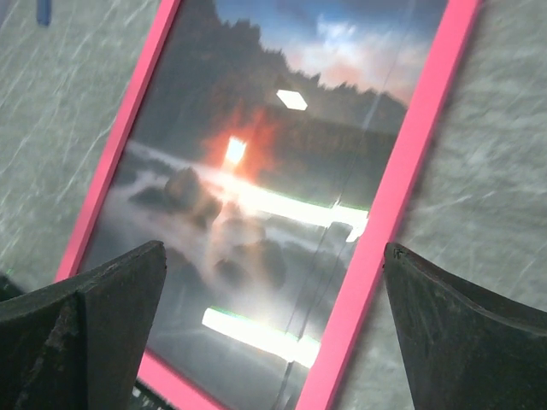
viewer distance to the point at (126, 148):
43.7 centimeters.
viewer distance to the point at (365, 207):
29.7 centimeters.
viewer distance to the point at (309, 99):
33.7 centimeters.
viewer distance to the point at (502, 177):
25.7 centimeters.
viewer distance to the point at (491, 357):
6.9 centimeters.
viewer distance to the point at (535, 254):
24.0 centimeters.
